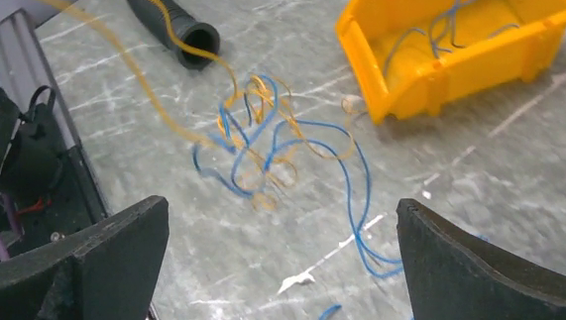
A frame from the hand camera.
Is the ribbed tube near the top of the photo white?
No, it is black.

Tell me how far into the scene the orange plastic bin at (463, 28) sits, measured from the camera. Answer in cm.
41.8 cm

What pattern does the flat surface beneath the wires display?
It displays a mottled grey, marble-like pattern with pale streaks.

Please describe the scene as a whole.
A tangle of thin blue and orange strands hangs above and rests on a flat surface, between two dark gripper fingers at the lower edges. A plastic bin stands at the upper right, and a dark ribbed tube lies near the top. Further dark items are visible along the left side.

